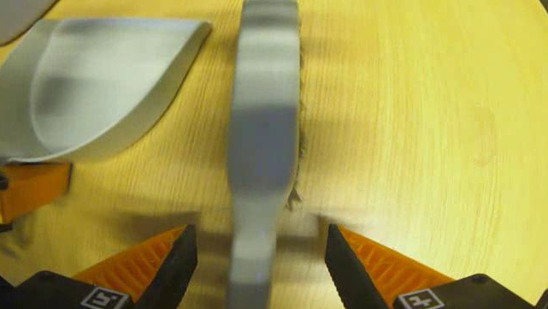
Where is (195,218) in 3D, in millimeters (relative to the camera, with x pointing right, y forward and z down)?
(-50, 168, 48)

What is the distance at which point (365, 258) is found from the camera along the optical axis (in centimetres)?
11.6

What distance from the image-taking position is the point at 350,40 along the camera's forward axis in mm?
187

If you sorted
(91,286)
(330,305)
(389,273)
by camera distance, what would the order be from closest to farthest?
(91,286), (389,273), (330,305)

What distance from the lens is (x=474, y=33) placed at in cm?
18.7

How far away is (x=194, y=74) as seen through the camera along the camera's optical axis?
18.4 centimetres

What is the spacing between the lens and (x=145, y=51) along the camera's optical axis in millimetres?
181

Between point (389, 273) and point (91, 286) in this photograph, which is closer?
point (91, 286)

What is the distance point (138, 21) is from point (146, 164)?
135mm

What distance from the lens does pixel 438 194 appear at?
16.7cm

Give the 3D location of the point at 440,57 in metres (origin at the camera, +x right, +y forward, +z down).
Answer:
(0.142, 0.184, -0.086)

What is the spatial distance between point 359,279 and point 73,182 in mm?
205

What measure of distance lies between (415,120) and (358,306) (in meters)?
0.144

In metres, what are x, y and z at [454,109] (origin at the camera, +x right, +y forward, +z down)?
(0.142, 0.176, -0.035)

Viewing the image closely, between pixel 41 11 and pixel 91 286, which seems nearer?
pixel 91 286

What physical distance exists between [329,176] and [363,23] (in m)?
0.142

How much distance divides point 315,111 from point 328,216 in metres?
0.078

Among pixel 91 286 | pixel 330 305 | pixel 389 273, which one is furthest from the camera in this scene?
pixel 330 305

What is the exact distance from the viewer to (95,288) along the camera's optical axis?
7.0 cm

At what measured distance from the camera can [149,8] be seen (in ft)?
0.640

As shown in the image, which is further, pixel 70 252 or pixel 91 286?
pixel 70 252

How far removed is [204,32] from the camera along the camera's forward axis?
7.15 inches

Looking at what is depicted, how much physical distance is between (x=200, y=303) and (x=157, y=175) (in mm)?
107
